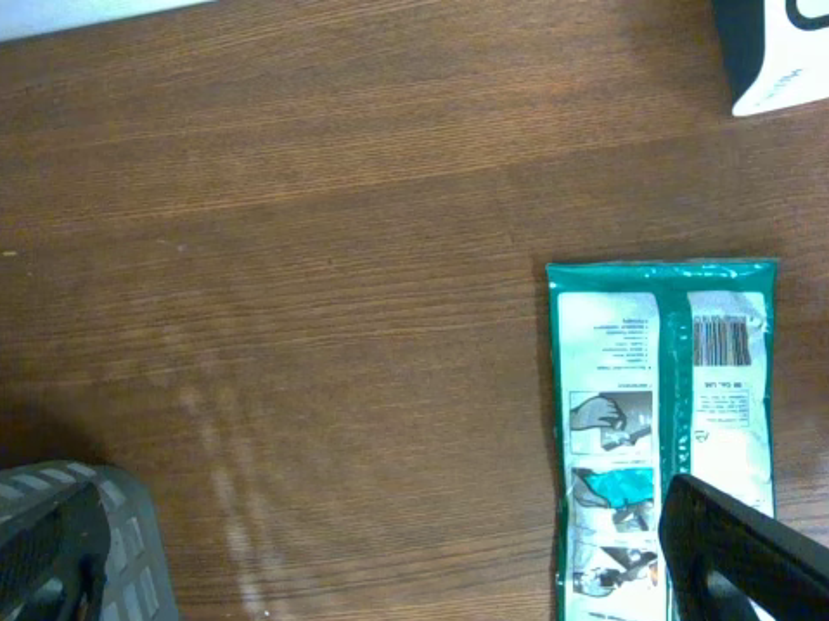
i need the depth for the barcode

13.7in

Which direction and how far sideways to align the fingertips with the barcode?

right 8.1in

